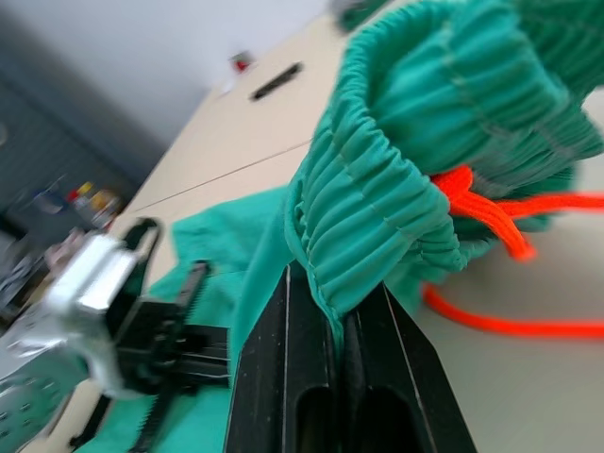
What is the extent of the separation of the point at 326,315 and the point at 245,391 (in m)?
0.018

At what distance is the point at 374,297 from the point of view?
6.6 cm

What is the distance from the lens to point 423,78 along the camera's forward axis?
62 millimetres

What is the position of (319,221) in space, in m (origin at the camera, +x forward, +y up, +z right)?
(0.069, 0.000, 0.003)

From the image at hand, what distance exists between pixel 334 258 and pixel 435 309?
0.126 metres

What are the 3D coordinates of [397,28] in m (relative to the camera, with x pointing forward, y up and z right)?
(0.065, 0.035, 0.017)

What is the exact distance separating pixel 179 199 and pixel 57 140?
1.706 feet

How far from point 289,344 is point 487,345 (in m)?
0.124

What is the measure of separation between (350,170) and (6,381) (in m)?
0.244

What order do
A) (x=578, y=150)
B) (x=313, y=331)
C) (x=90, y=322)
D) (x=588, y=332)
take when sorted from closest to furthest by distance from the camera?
(x=313, y=331)
(x=578, y=150)
(x=588, y=332)
(x=90, y=322)

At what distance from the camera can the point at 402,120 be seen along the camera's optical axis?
2.54 inches

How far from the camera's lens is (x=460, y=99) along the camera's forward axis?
0.199ft

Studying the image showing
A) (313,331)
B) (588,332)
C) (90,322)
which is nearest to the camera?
(313,331)

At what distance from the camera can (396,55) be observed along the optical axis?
6.6 centimetres

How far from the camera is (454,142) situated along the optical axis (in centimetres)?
6.4

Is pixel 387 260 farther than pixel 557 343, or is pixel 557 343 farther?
pixel 557 343

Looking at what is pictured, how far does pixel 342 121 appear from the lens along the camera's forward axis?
6.3 cm

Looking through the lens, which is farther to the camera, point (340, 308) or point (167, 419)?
point (167, 419)

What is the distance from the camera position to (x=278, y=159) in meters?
0.401

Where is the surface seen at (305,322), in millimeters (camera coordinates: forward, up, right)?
(61, -16, 1)

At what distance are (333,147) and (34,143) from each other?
101.3 cm

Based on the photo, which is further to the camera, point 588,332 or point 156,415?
point 156,415

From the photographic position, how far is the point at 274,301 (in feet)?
0.218
